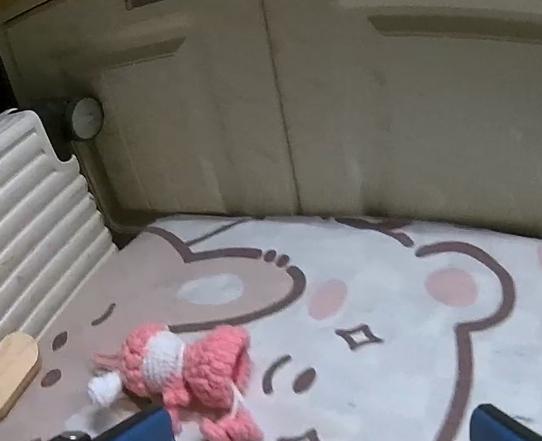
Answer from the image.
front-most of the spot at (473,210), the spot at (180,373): the spot at (180,373)
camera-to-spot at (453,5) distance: 313 mm
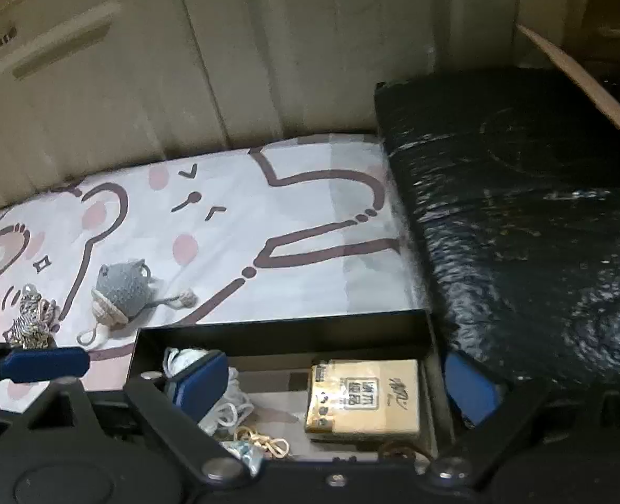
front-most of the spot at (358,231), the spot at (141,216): the spot at (358,231)
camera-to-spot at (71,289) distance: 385 mm
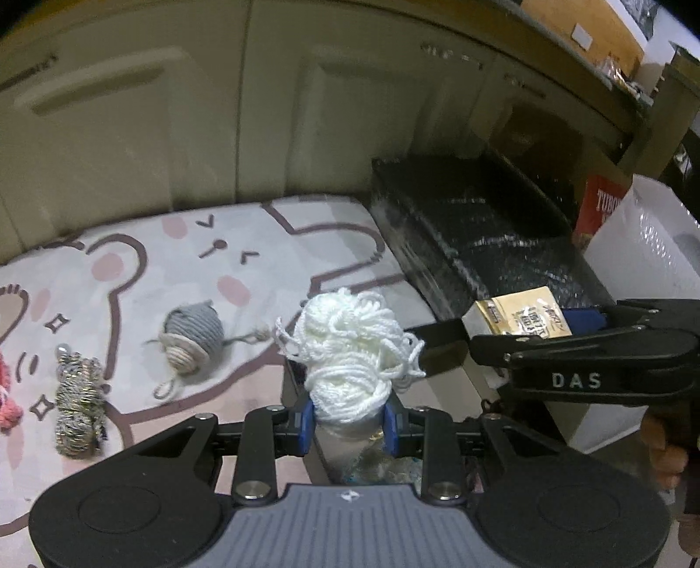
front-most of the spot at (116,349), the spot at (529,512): the spot at (529,512)
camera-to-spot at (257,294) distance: 338 mm
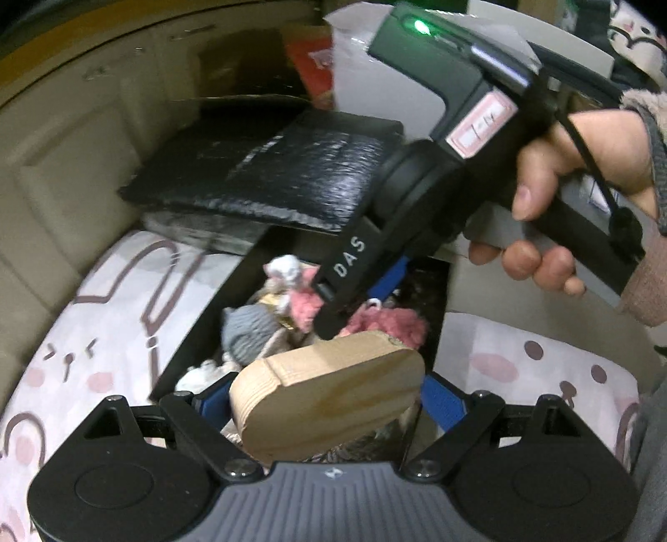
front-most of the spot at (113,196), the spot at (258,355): the spot at (258,355)
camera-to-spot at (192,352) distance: 226 mm
